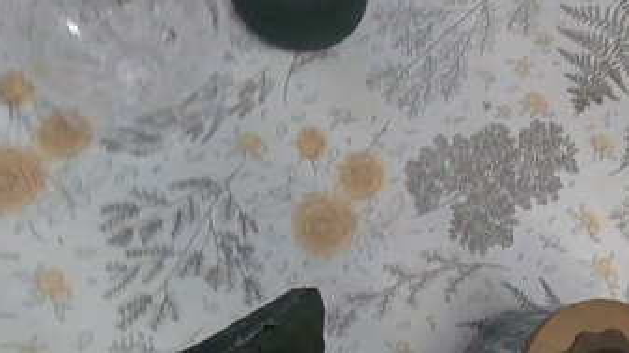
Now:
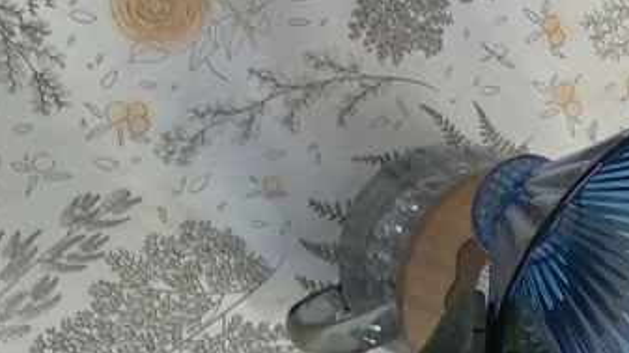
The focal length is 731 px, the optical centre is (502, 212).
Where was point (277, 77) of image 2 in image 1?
[402, 270]
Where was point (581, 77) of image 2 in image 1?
[614, 254]
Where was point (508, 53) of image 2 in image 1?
[560, 241]
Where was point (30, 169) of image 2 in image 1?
hidden
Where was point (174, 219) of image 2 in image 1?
out of view
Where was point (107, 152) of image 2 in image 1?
hidden
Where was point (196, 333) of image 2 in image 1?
out of view
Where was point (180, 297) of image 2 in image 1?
out of view
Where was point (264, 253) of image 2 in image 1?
out of view
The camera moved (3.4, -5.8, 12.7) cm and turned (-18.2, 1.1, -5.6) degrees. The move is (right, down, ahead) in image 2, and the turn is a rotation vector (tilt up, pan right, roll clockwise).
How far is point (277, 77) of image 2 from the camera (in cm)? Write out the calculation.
In image 1: (402, 270)
Lens distortion: small
With the camera's turn undone = (402, 270) rotated by (18.2, -1.1, 5.6) degrees = (391, 23)
Shift in x = 391 − 277 = 114 px
Pixels from centre = 391 − 502 = -111 px
Depth = (focal length × move right − pixels from centre × move ahead) ÷ shift = (731 × 3.4 − (-111) × 12.7) ÷ 114 = (2485.4 − (-1409.7)) ÷ 114 = 3895.1 ÷ 114 = 34.2 cm
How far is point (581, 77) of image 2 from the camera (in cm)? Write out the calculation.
In image 1: (614, 254)
Lens distortion: small
With the camera's turn undone = (614, 254) rotated by (18.2, -1.1, 5.6) degrees = (610, 29)
Shift in y = 29 − 77 = -48 px
Pixels from centre = 29 − 212 = -183 px
Depth = (focal length × move down − pixels from centre × move ahead) ÷ shift = (731 × (-5.8) − (-183) × 12.7) ÷ (-48) = (-4239.8 − (-2324.1)) ÷ (-48) = -1915.7 ÷ (-48) = 39.9 cm
